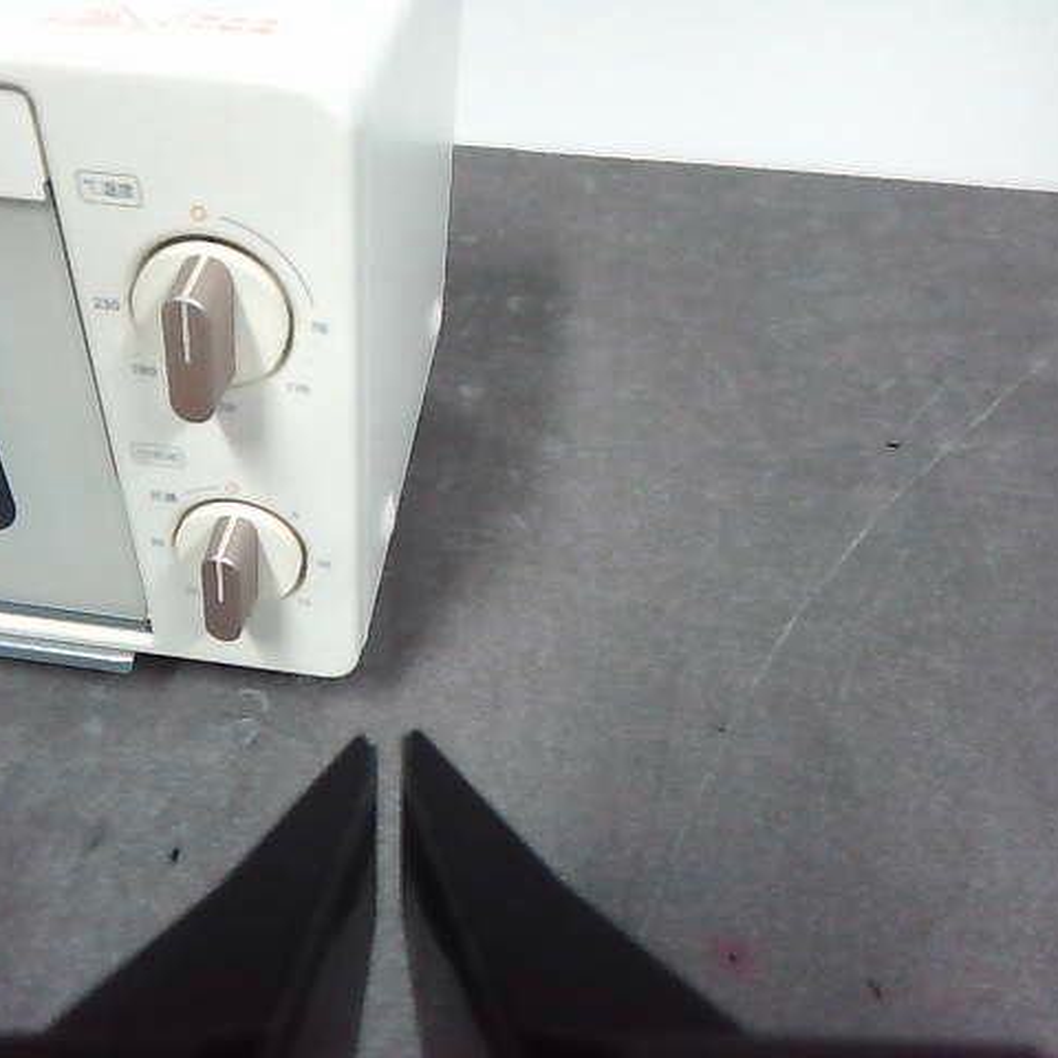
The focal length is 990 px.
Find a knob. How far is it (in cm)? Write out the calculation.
Location: (217, 314)
Opposite edges: (156, 254), (250, 379)
Size in pixels = sqrt((250 - 156)^2 + (379 - 254)^2) = 156 px
Real size: about 3.4 cm
Depth = focal length * real size / size in pixels = 990 * 3.4 / 156 = 21.6 cm
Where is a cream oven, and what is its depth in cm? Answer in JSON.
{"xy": [54, 309], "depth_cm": 23.0}
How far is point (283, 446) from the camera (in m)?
0.244
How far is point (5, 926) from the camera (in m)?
0.276
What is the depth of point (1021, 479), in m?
0.427
